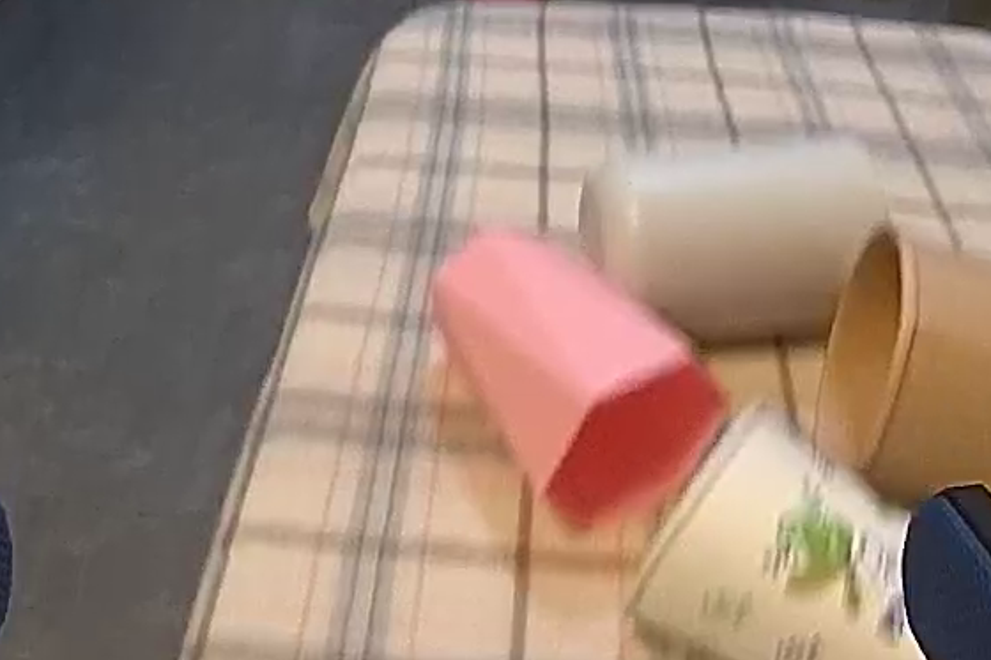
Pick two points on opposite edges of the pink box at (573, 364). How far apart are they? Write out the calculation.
Physical span ≈ 5.6 cm
Edge pixels: (496, 423), (645, 311)
Span in pixels = √((645 − 496)² + (423 − 311)²) = 186 px
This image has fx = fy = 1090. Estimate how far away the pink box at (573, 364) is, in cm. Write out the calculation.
Distance = focal length × physical span / span in pixels = 1090 × 5.6 / 186 = 32.8 cm
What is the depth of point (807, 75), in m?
0.567
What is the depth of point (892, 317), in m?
0.341
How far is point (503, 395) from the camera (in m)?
0.332
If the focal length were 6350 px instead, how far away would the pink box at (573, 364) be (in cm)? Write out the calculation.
Distance = focal length × physical span / span in pixels = 6350 × 5.6 / 186 = 191.2 cm
